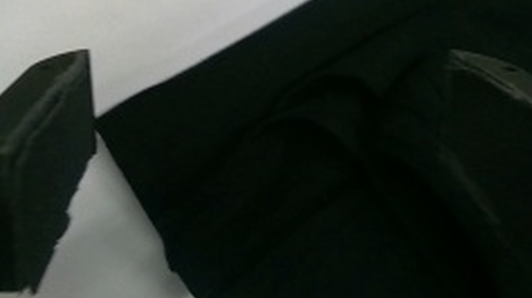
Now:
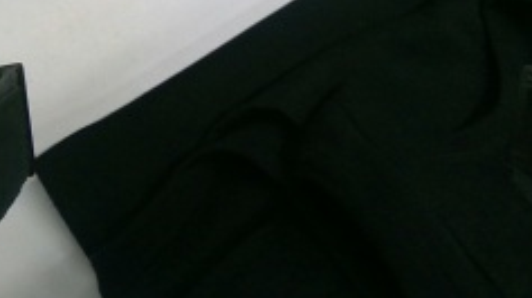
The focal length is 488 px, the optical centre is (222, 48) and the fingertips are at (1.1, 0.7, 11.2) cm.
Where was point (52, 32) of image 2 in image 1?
out of view
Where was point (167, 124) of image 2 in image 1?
[234, 88]
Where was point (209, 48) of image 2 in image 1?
[280, 11]
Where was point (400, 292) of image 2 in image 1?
[487, 280]
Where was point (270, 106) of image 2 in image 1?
[347, 74]
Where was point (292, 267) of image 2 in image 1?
[367, 246]
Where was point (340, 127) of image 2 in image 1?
[427, 99]
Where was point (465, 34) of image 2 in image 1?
out of view
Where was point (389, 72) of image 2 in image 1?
[474, 46]
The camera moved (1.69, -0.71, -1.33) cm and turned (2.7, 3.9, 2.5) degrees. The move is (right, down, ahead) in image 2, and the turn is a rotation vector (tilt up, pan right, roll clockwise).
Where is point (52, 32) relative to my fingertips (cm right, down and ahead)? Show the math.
In image 1: out of view, so can't triangulate
Depth by eye ≈ 24.2 cm
Right of the camera = (x - centre x) · depth / focal length = (52 - 222) · 24.2 / 488 = -8.4 cm
Down from the camera = (y - centre y) · depth / focal length = (32 - 48) · 24.2 / 488 = -0.8 cm
From the fingertips = (right, down, depth) - fingertips = (-8.4, -0.8, 24.2) - (1.1, 0.7, 11.2) = (-9.5, -1.5, 13.0) cm
Is that point where the fingertips would close? no
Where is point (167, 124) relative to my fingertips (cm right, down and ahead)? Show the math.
In image 1: (234, 88)
Lens distortion: small
Corrected for the turn = (234, 88) rotated by (-2.7, -3.9, -2.5) degrees = (203, 111)
Shift in x = 203 - 167 = 36 px
Pixels from centre = 203 - 222 = -19 px
Depth = (focal length · move right - pixels from centre · move ahead) / shift = (488 · 1.69 - (-19) · (-1.33)) / 36 = (824.72 - 25.27) / 36 = 799.45 / 36 = 22.2 cm
Right of the camera = (x - centre x) · depth / focal length = (167 - 222) · 22.2 / 488 = -2.5 cm
Down from the camera = (y - centre y) · depth / focal length = (124 - 48) · 22.2 / 488 = 3.5 cm
From the fingertips = (right, down, depth) - fingertips = (-2.5, 3.5, 22.2) - (1.1, 0.7, 11.2) = (-3.6, 2.8, 11.0) cm
Is that point where the fingertips would close? no
